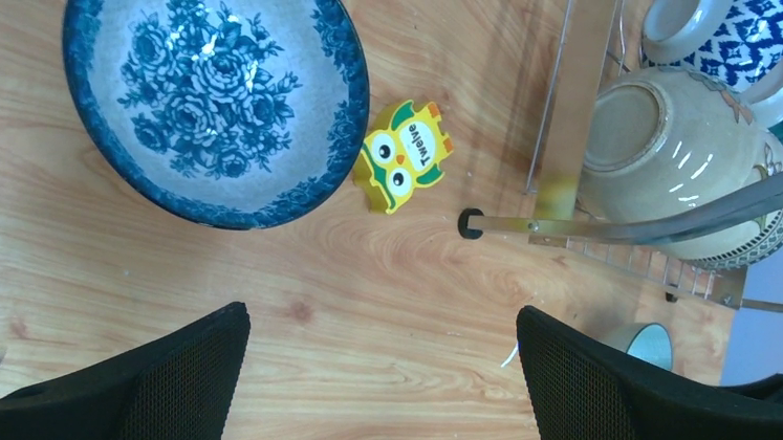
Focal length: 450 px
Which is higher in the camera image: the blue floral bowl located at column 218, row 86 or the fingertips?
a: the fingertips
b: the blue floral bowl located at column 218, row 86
b: the blue floral bowl located at column 218, row 86
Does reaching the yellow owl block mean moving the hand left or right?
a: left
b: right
b: right
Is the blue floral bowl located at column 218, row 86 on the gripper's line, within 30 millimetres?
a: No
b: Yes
a: No
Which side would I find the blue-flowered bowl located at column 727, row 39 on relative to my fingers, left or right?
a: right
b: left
a: right
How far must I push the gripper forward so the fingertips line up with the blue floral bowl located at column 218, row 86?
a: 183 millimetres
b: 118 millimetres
b: 118 millimetres
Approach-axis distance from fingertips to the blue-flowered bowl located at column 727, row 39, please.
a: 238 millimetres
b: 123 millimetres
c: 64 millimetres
a: 238 millimetres
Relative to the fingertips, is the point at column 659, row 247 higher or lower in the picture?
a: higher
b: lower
a: higher
